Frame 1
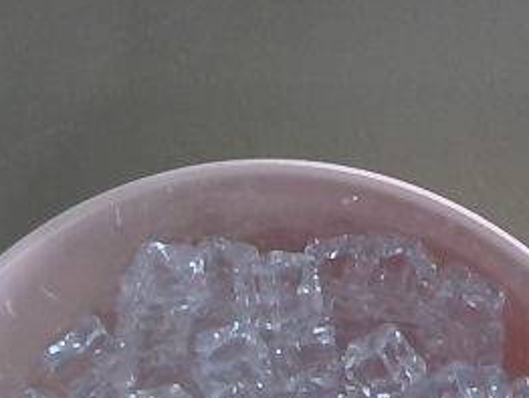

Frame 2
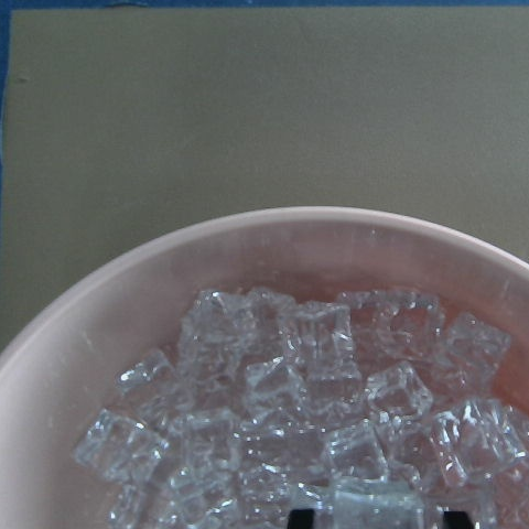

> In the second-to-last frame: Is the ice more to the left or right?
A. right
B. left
A.
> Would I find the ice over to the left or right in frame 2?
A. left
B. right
A.
